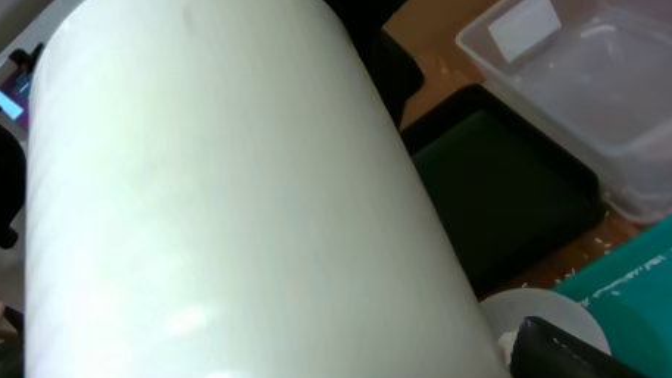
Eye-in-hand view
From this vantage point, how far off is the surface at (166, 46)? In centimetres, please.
8cm
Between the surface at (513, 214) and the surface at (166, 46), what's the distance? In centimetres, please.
49cm
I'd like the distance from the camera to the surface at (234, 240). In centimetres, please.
7cm
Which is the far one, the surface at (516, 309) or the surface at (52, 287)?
the surface at (516, 309)
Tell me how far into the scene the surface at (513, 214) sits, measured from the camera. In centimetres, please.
52cm
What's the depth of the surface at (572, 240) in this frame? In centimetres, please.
47cm
